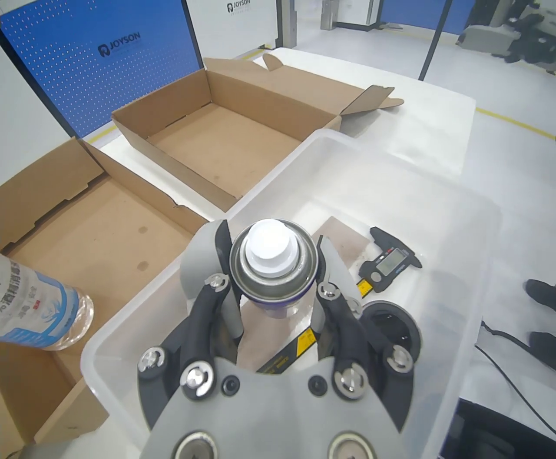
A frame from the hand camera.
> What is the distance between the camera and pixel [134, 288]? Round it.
24 cm
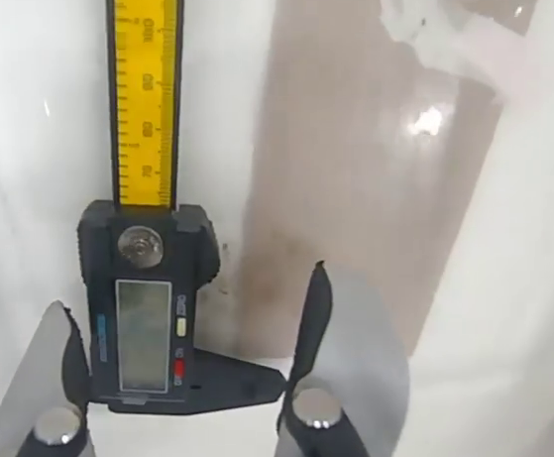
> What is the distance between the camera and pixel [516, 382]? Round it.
18 cm
